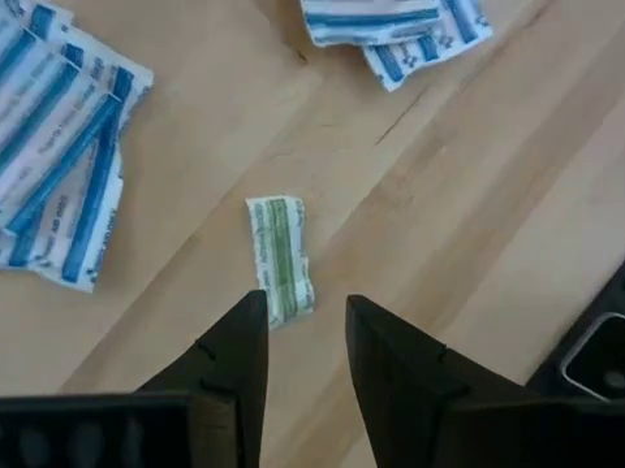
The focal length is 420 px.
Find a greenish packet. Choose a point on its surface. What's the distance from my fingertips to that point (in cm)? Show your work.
Where the fingertips would meet: pixel (312, 311), depth ≈ 11.0 cm
Greenish packet: pixel (281, 255), depth ≈ 17.4 cm
Ahead = object depth − fingertip depth = 17.4 − 11.0 = 6.4 cm
Right of the fingertips ≈ -0.6 cm
Down from the fingertips ≈ -1.2 cm
Straight-line distance = √(ahead² + right² + down²) = √(6.4² + (-0.6)² + (-1.2)²) = 6.5 cm
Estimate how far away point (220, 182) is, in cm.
16.3
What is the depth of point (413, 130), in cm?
18.0
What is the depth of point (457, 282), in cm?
20.0
